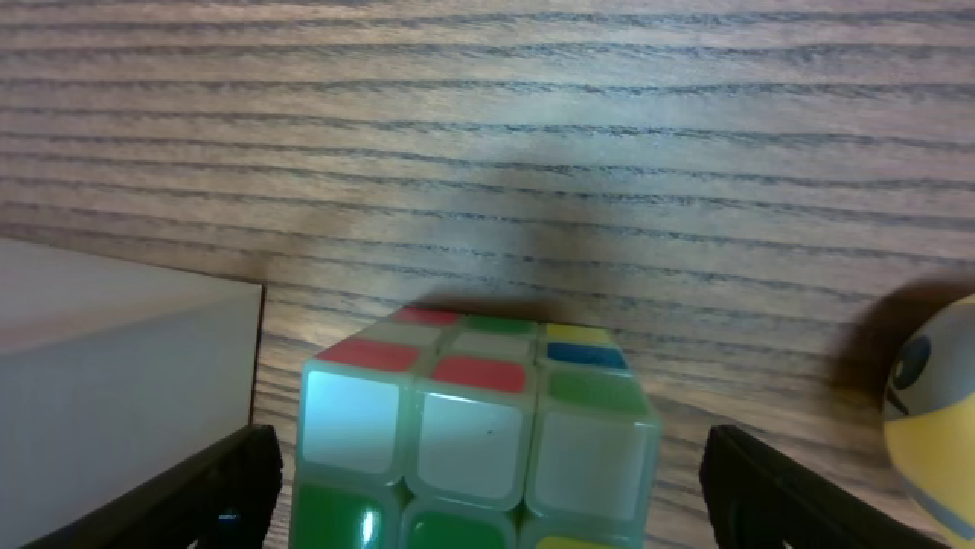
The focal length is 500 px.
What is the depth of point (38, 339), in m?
0.078
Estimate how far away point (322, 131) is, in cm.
13.0
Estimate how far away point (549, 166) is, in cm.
12.3
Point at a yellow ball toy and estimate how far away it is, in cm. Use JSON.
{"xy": [930, 398], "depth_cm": 8.9}
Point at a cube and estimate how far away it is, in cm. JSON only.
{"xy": [597, 421], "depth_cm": 7.1}
